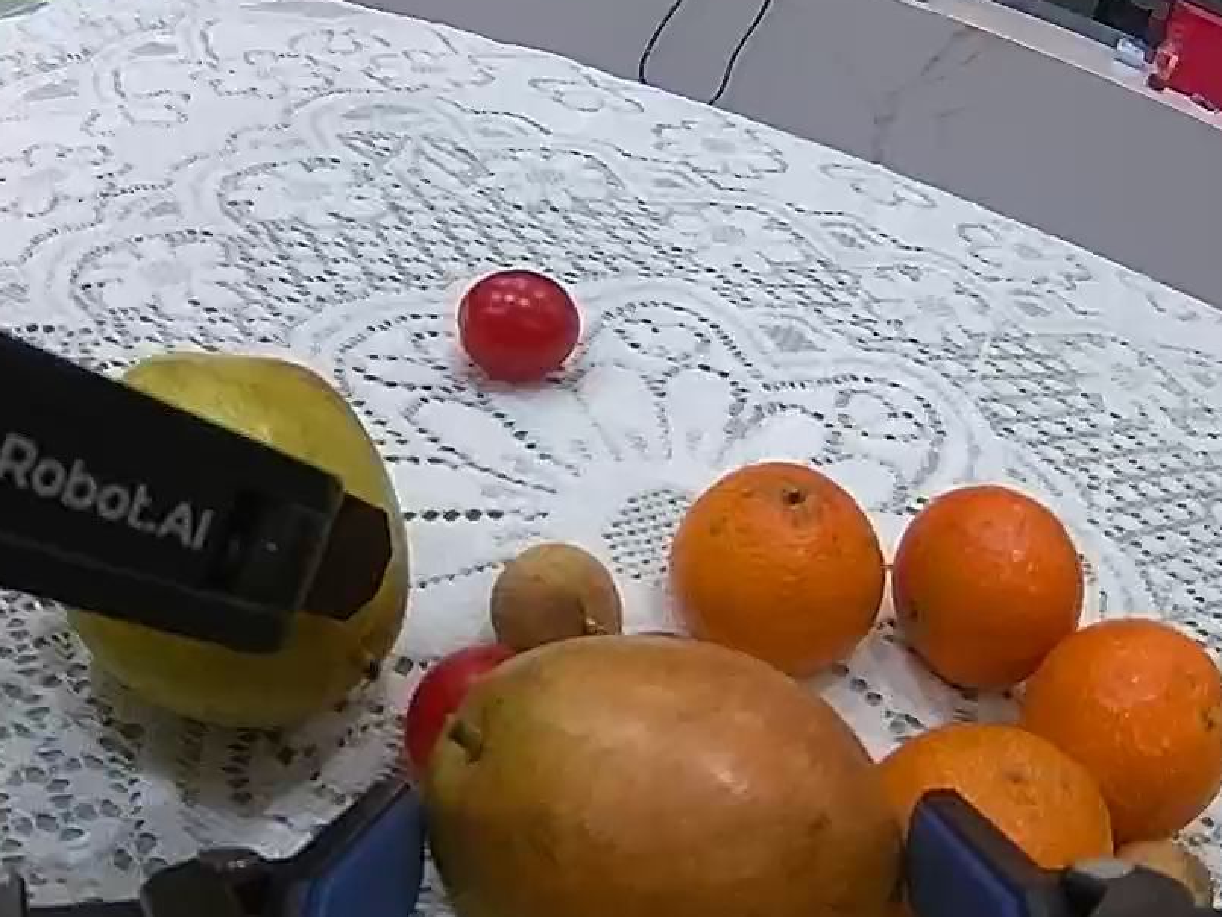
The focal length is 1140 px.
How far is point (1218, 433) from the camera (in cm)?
38.1
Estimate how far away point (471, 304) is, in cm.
29.8
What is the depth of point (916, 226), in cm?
45.9
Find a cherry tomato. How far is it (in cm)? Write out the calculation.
Location: (521, 322)
Endpoints: (459, 325), (580, 325)
Size in the image = 580 - 459 = 121 px
True size: about 3.2 cm
Distance = focal length * true size / size in the image = 1140 * 3.2 / 121 = 30.1 cm
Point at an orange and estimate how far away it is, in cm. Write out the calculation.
Location: (774, 562)
Endpoints: (681, 524), (880, 603)
Size in the image = sqrt((880 - 681)^2 + (603 - 524)^2) = 214 px
True size: about 4.4 cm
Distance = focal length * true size / size in the image = 1140 * 4.4 / 214 = 23.4 cm
